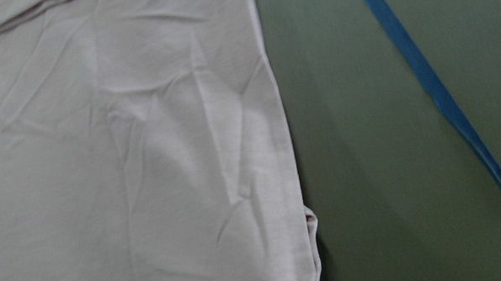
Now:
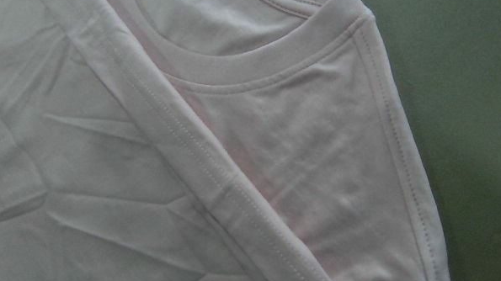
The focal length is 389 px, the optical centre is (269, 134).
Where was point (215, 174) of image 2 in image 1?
out of view
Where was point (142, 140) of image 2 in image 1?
out of view
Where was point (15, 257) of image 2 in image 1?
out of view
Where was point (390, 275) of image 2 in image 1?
out of view
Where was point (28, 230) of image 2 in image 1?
out of view
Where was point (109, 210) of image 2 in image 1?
out of view
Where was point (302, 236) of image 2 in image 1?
out of view
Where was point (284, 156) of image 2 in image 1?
out of view
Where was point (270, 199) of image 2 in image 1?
out of view
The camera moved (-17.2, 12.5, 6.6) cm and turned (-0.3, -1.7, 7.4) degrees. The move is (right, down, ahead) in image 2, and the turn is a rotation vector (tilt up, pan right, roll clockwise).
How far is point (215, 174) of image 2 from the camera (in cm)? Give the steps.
Match in image 1: out of view, so can't triangulate
Depth ≈ 19.6 cm
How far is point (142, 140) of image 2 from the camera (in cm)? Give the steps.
Match in image 1: out of view, so can't triangulate
Depth ≈ 21.1 cm
